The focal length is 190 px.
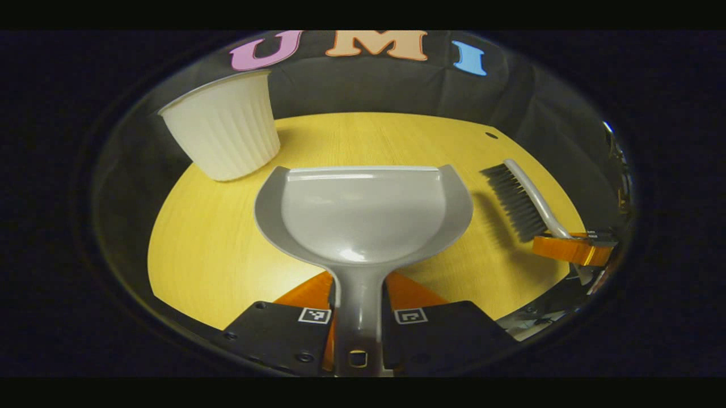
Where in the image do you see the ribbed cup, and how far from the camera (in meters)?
[224, 130], 0.157 meters

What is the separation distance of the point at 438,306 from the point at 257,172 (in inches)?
11.17

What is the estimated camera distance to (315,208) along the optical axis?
16.9 centimetres

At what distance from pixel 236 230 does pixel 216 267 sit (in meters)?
0.056

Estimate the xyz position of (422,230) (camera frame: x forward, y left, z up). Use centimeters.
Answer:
(15.0, -5.2, -2.2)

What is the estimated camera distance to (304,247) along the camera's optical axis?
144mm

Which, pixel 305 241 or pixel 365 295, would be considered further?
pixel 305 241

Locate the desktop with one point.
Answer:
[193, 249]

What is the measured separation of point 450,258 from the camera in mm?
155

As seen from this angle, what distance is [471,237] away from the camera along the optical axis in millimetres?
171

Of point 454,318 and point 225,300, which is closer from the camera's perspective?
point 454,318

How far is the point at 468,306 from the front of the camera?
0.067m

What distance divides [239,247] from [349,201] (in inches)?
5.23

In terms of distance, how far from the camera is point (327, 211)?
0.167 metres

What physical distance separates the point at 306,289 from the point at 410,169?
0.154 meters

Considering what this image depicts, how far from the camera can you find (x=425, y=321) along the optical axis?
0.063 metres

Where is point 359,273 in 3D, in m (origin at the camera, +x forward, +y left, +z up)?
(0.115, 0.002, -0.050)

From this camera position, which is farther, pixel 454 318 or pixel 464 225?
pixel 464 225

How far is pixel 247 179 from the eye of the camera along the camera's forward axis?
0.229 m
